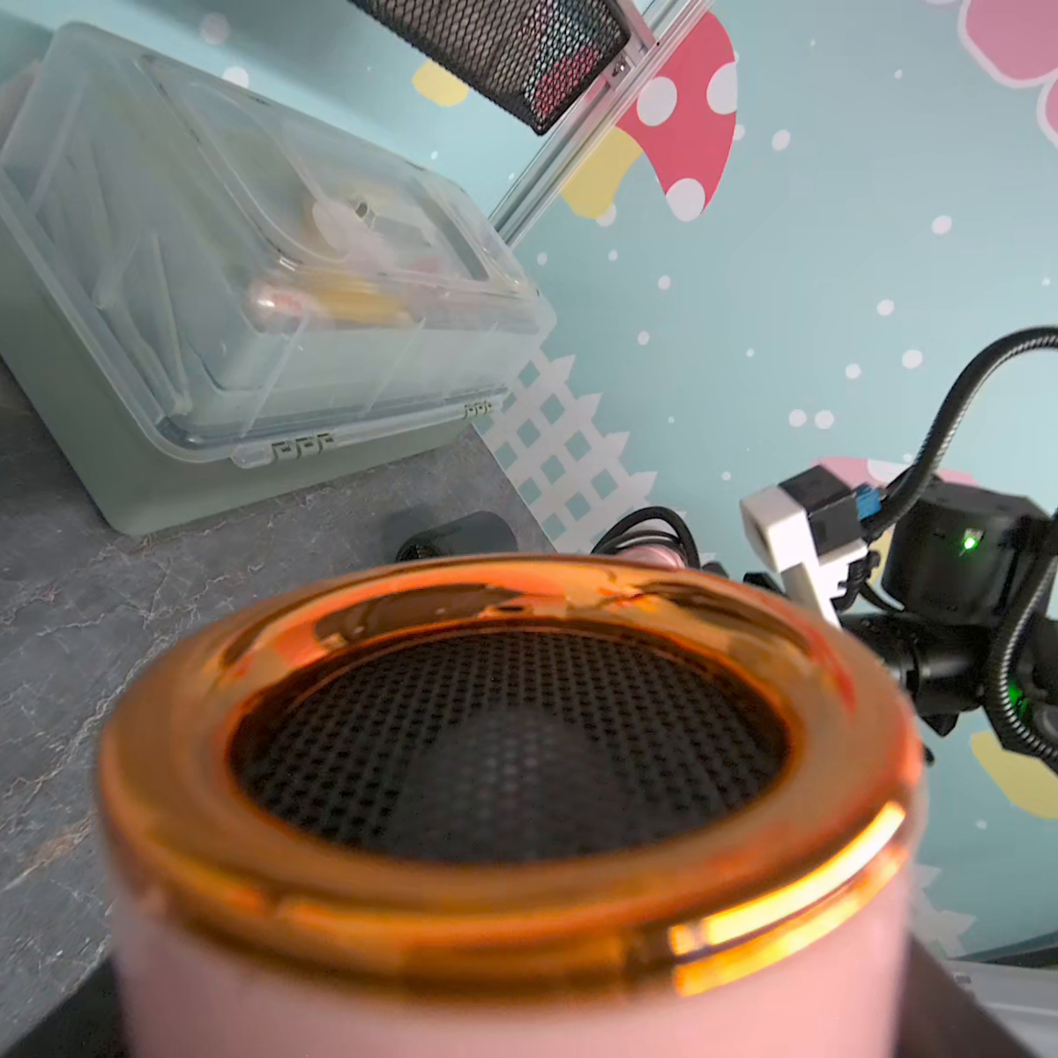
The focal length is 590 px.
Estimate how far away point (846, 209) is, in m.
0.618
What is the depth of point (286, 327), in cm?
32.4
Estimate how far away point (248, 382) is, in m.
0.338
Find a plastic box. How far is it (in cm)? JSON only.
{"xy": [257, 302], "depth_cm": 30.4}
